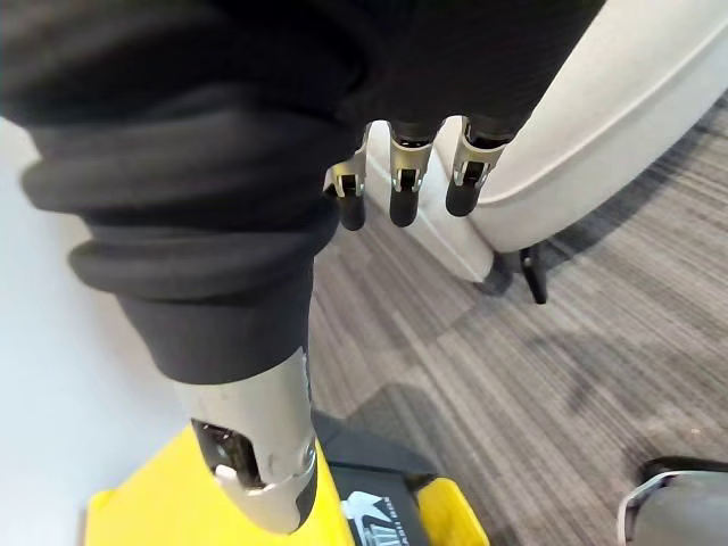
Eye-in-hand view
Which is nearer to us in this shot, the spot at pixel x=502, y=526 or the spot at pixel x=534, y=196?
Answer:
spot at pixel x=534, y=196
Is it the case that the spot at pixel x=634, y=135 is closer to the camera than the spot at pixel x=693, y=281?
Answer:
Yes.
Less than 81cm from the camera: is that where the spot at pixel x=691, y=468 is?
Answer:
Yes.
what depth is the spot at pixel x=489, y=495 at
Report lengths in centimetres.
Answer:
51.3
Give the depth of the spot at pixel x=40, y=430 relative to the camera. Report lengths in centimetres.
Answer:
45.7
